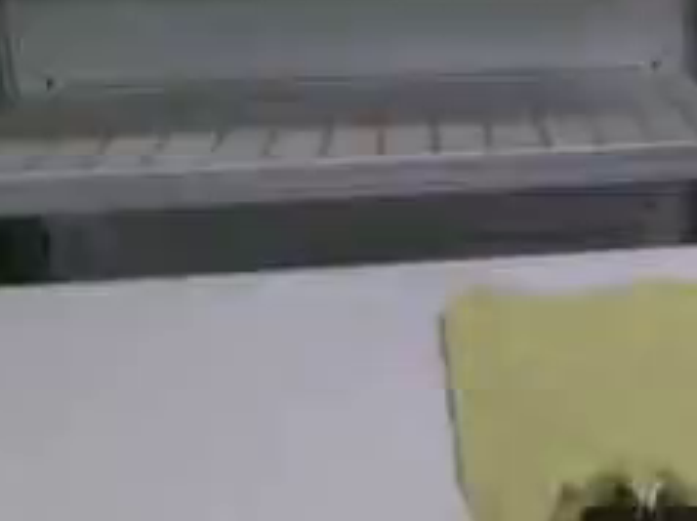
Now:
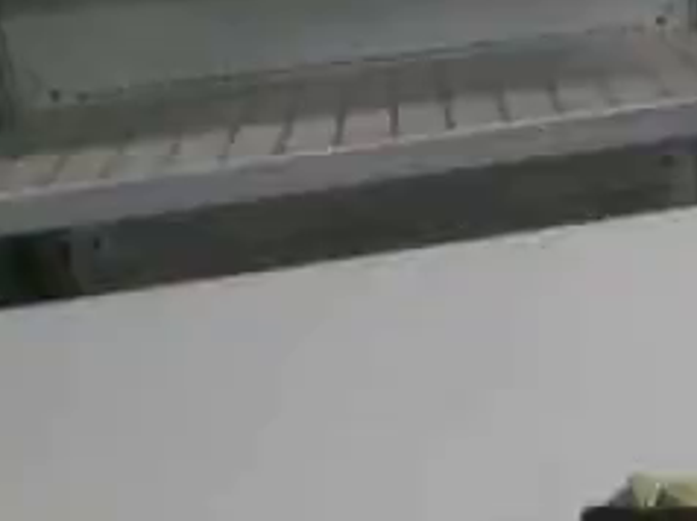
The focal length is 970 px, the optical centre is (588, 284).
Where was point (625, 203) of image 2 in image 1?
[606, 240]
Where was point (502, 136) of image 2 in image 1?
[491, 163]
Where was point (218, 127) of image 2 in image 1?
[207, 129]
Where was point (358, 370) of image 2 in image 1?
[297, 380]
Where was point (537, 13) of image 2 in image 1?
[535, 46]
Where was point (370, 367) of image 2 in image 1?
[309, 378]
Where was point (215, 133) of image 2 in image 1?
[204, 134]
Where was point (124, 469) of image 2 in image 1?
[49, 458]
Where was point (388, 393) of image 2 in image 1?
[322, 405]
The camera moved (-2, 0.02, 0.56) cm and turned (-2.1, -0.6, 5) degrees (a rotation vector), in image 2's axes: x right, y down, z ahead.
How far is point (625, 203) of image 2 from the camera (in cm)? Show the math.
Match in image 1: (606, 240)
Lens distortion: small
Without the rotation = (606, 240) rotated by (2.1, 0.6, -5) degrees = (611, 202)
Shift in x = 611 - 625 = -14 px
Pixels from centre = 611 - 588 = 23 px
Depth = (focal length × move right - pixels from centre × move ahead) / shift = (970 × (-2) - 23 × 0.56) / (-14) = (-1940 - 12.88) / (-14) = -1952.88 / (-14) = 139.5 cm
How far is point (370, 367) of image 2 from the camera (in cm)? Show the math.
Match in image 1: (309, 378)
Lens distortion: small
Without the rotation = (309, 378) rotated by (2.1, 0.6, -5) degrees = (328, 365)
Shift in x = 328 - 370 = -42 px
Pixels from centre = 328 - 588 = -260 px
Depth = (focal length × move right - pixels from centre × move ahead) / shift = (970 × (-2) - (-260) × 0.56) / (-42) = (-1940 - (-145.6)) / (-42) = -1794.4 / (-42) = 42.7 cm
